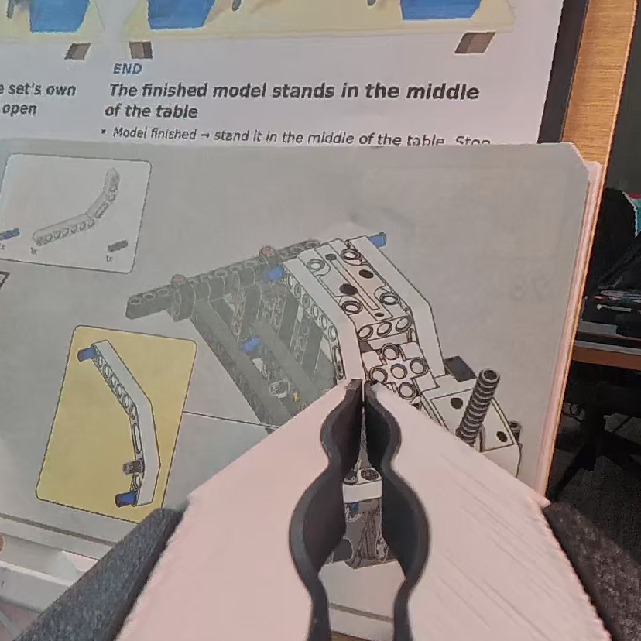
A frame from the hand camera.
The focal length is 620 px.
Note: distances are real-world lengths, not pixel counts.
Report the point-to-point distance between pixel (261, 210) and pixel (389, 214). 39 mm
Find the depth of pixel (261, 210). 190 mm
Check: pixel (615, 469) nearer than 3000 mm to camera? yes
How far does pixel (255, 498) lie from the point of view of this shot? 95 mm
